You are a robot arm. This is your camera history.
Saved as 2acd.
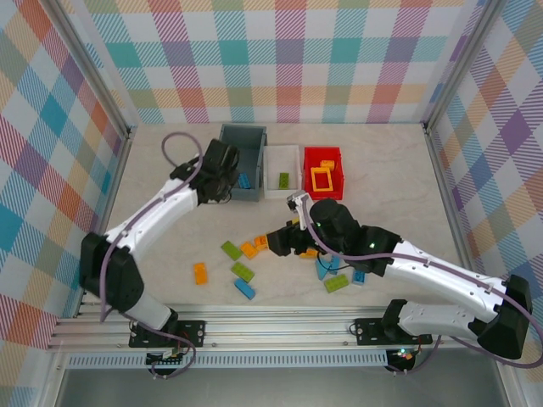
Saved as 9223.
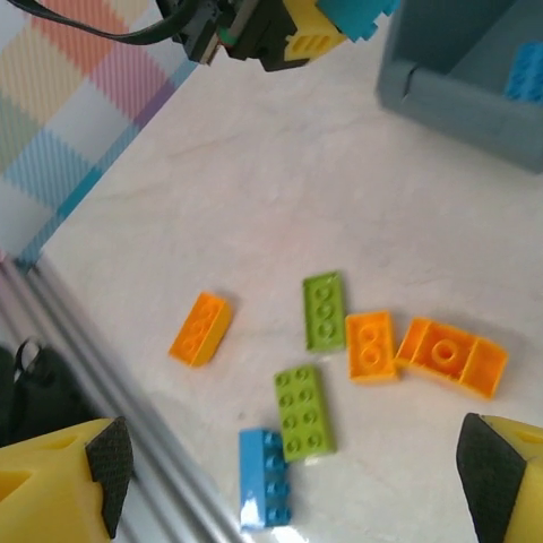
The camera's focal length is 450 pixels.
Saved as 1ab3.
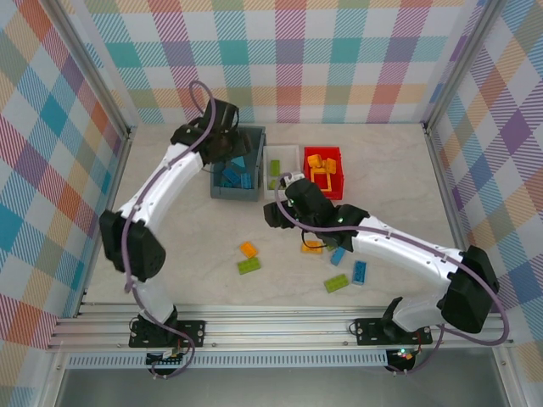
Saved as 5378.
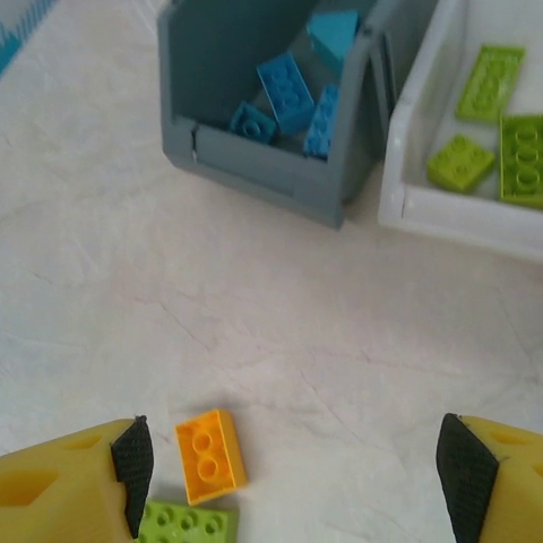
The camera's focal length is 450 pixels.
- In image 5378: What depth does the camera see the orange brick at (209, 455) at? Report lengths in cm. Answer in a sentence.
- The distance between the camera and the orange brick at (209, 455) comes out to 26.9 centimetres.
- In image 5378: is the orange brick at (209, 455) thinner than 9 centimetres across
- yes
